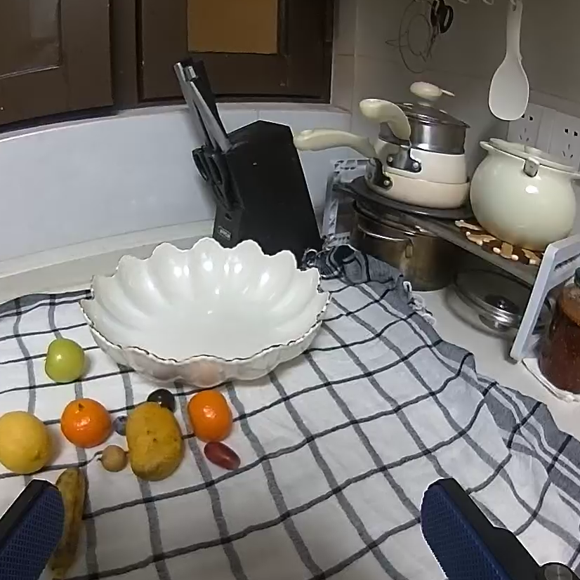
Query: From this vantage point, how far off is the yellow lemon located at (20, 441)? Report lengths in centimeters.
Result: 33.2
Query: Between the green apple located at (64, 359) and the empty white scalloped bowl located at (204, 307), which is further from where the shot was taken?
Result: empty white scalloped bowl
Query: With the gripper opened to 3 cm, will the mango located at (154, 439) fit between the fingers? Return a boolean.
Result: False
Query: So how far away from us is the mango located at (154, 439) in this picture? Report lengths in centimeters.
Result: 35.6
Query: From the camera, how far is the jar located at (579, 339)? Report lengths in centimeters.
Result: 40.7
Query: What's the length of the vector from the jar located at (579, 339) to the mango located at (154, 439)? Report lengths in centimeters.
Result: 49.3
